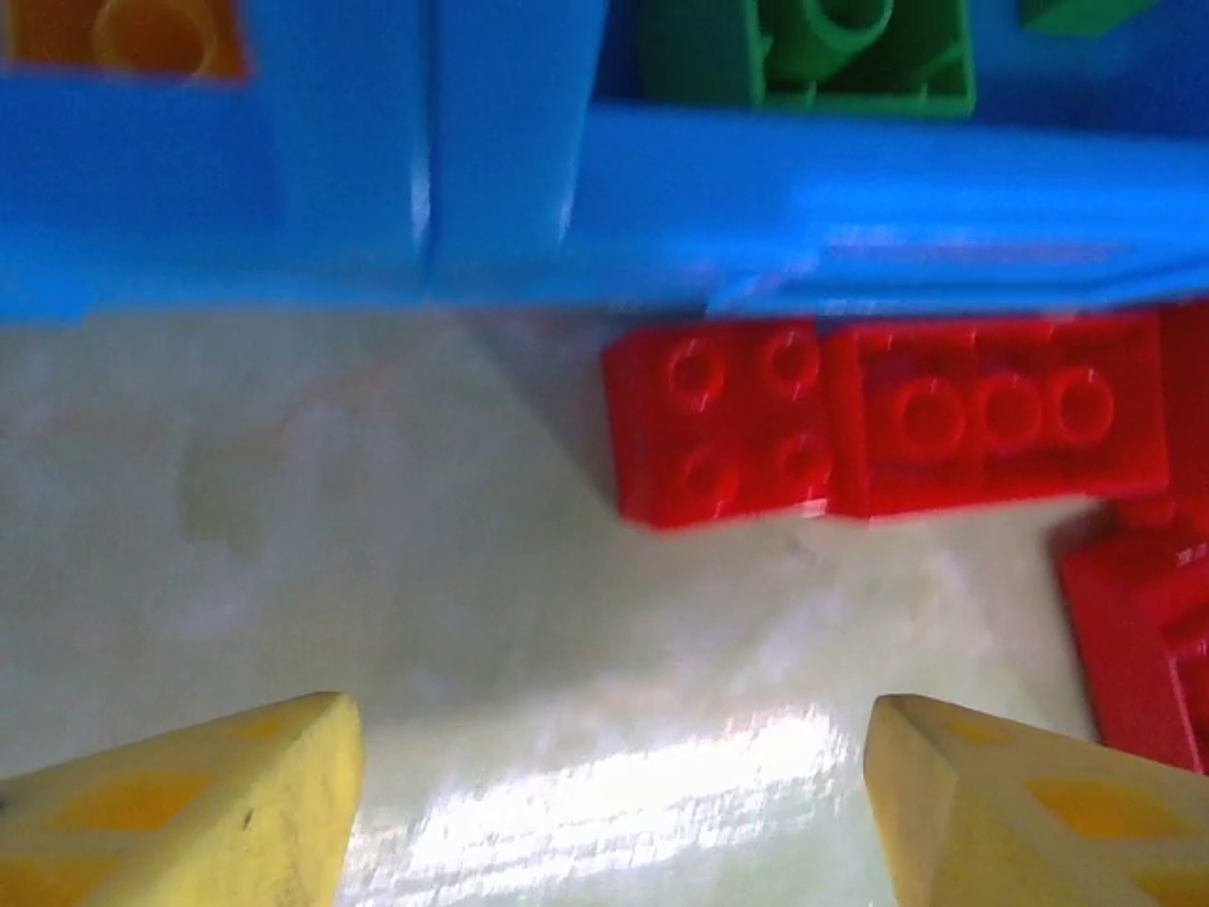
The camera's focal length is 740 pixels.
| estimated width of the studded red lego located at [715, 405] | 3.5 cm. |
| distance between the studded red lego located at [715, 405] and the green lego located at [879, 57] | 5.2 cm. |
